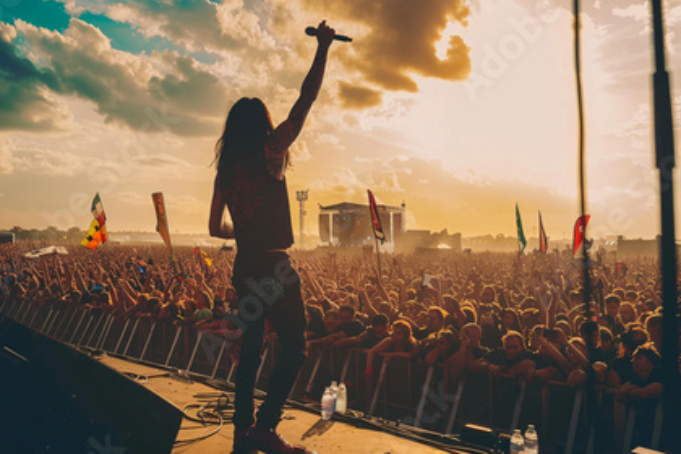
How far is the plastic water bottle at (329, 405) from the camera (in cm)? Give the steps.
Endpoints: (329, 386), (327, 421)
Real size ≈ 30.4 cm
Size in the image = √((329 − 327)² + (421 − 386)²) = 35 px
Focal length ≈ 500 px
Depth = focal length × real size ÷ size in the image = 500 × 30.4 ÷ 35 = 434.3 cm
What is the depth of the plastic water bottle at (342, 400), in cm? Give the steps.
Endpoints: (343, 382), (340, 414)
Real size ≈ 33.8 cm
Size in the image = √((343 − 340)² + (414 − 382)²) = 32 px
Depth = focal length × real size ÷ size in the image = 500 × 33.8 ÷ 32 = 528.1 cm
